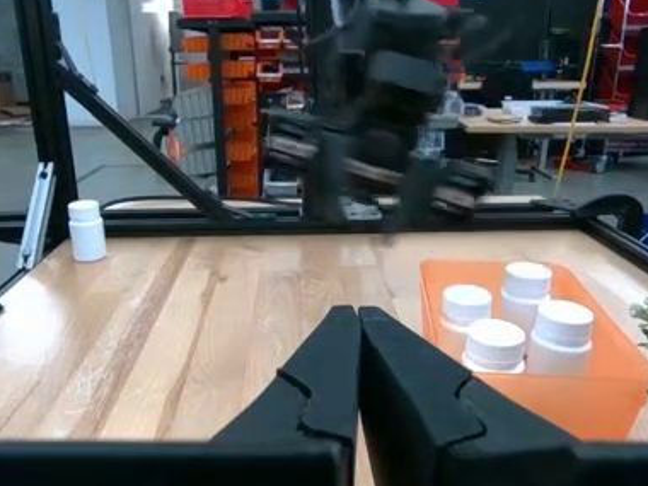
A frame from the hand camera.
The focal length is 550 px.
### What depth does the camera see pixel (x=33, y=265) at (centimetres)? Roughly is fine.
62 centimetres.

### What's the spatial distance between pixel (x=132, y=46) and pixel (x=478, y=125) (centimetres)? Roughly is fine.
324 centimetres.

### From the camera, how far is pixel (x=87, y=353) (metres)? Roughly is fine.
0.45 metres.

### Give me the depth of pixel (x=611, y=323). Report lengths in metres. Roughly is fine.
0.38 metres.

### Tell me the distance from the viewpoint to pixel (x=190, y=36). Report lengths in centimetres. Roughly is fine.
247 centimetres.

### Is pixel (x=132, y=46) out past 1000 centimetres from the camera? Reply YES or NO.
NO.

